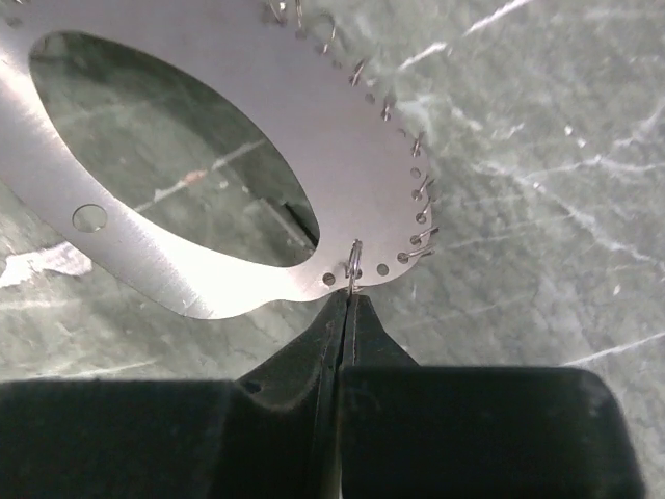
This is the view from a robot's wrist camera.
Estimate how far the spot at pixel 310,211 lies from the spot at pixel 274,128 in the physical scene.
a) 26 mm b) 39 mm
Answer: b
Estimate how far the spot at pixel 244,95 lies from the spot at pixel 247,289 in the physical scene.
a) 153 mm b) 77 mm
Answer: b
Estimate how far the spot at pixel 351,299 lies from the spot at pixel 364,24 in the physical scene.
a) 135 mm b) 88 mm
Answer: a
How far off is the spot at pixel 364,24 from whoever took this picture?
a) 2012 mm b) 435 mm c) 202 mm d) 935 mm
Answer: c
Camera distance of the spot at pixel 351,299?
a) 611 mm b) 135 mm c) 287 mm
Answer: b
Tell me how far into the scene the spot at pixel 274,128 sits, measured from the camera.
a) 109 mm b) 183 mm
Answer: b
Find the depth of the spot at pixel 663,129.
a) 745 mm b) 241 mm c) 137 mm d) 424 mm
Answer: b
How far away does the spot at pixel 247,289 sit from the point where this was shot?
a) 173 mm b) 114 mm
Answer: a
